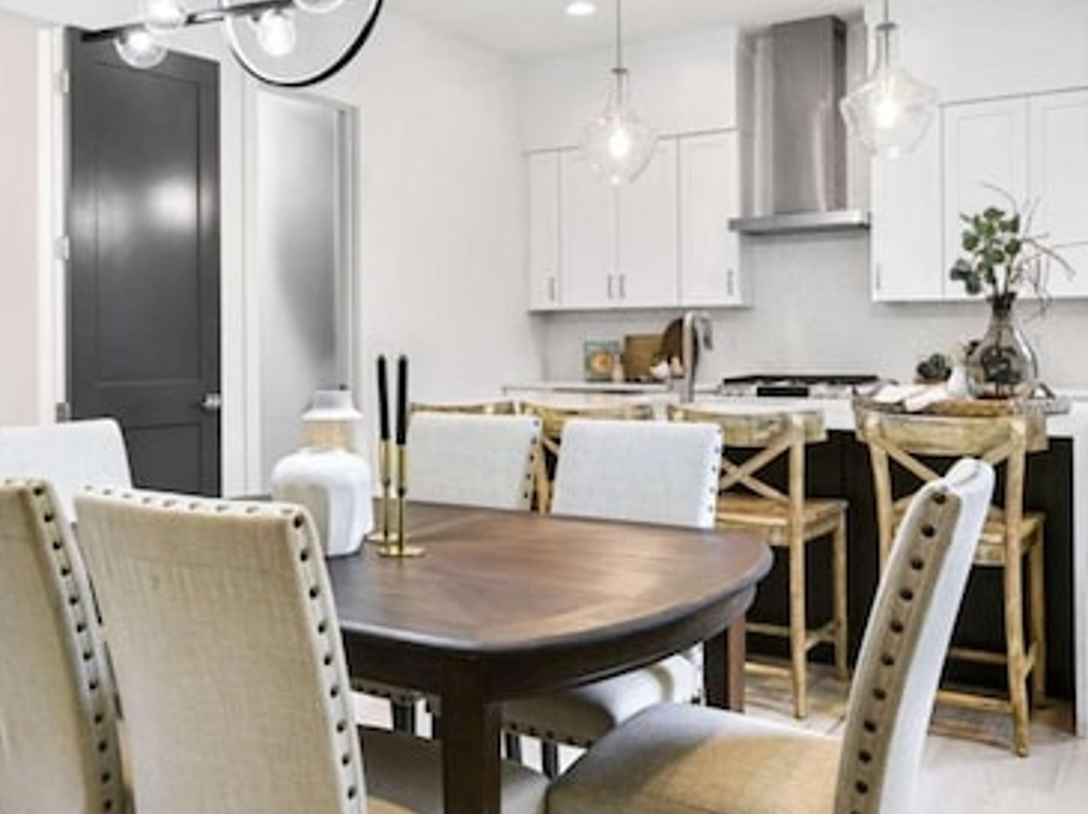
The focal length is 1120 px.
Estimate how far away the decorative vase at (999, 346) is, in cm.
347.3
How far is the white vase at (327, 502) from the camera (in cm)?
204.1
